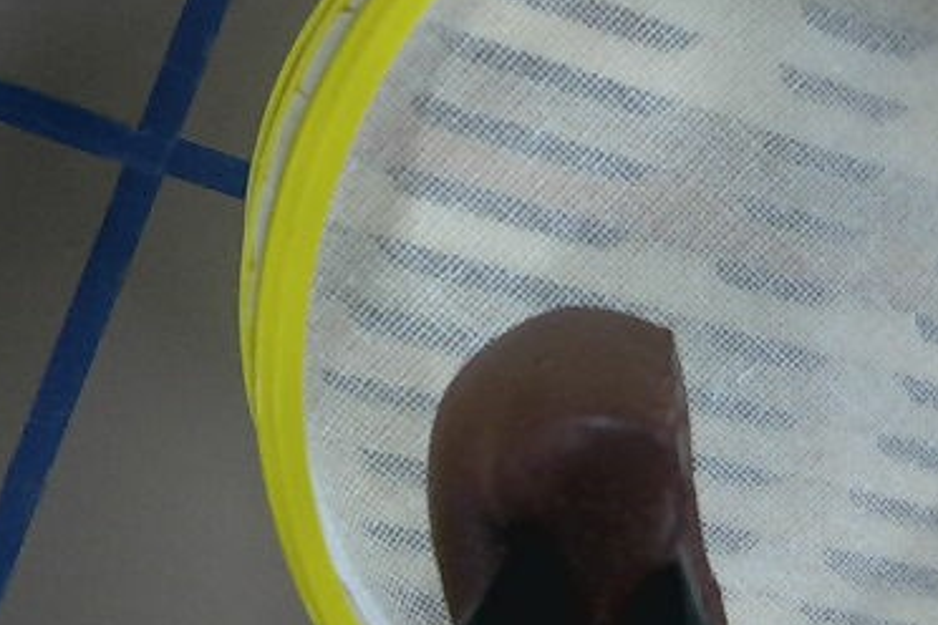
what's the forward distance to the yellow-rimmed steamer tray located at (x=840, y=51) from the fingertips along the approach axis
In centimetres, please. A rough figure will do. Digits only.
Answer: 9
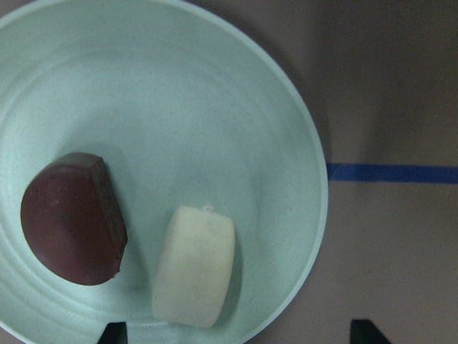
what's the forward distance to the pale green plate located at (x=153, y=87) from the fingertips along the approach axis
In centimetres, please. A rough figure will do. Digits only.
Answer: 4
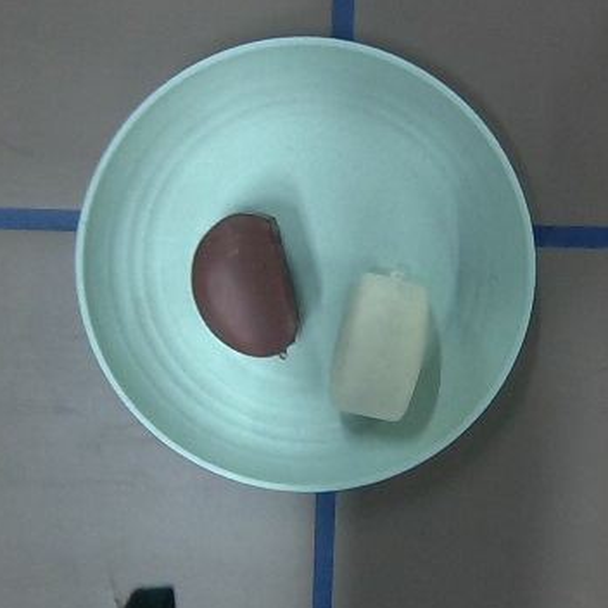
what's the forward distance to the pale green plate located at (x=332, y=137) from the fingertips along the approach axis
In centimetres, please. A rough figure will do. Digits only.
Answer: 21
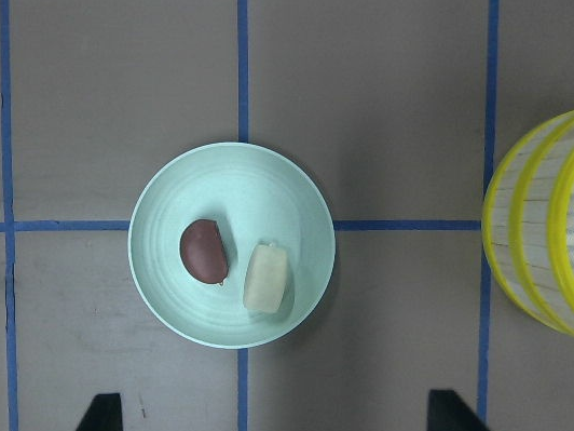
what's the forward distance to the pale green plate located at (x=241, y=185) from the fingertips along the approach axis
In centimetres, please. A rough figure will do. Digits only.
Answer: 35
